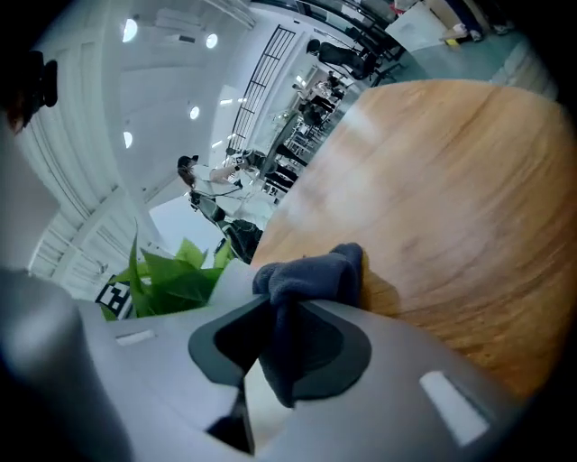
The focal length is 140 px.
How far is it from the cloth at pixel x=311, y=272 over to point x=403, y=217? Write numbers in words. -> one hundred millimetres
